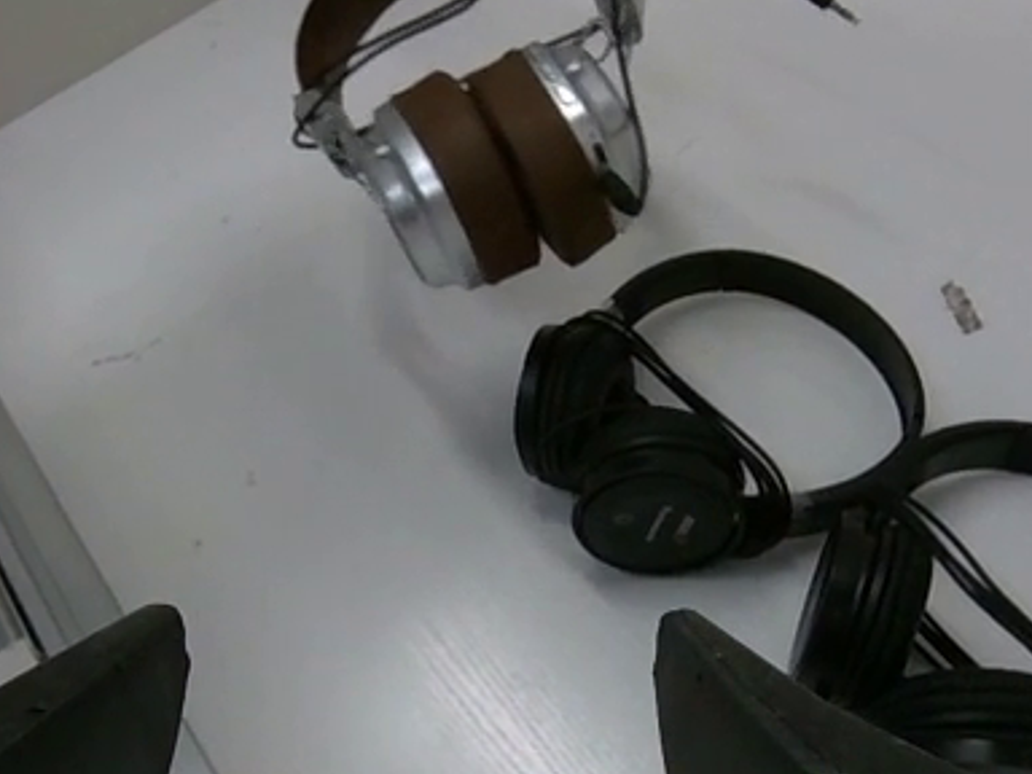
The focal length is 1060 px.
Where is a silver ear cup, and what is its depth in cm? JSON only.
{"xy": [597, 111], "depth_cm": 36.8}
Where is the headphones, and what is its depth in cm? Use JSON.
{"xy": [675, 490], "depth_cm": 39.2}
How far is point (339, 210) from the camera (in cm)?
59.6
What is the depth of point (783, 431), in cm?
45.8
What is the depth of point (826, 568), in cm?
36.1
